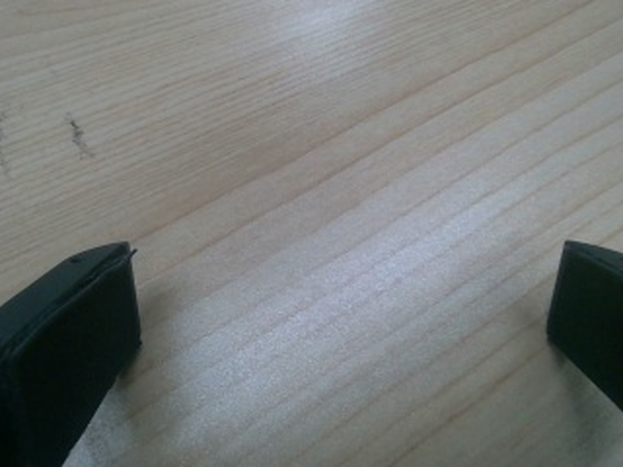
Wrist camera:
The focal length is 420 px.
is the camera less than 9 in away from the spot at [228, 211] yes
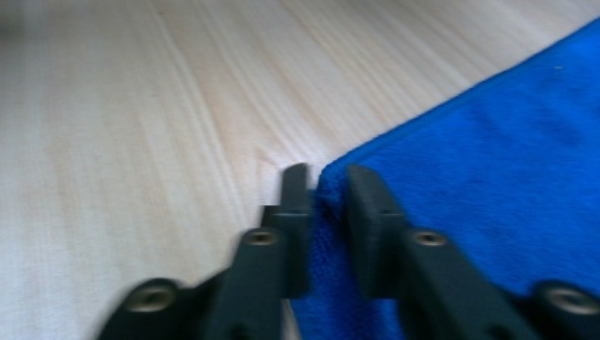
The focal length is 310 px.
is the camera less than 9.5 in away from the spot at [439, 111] yes
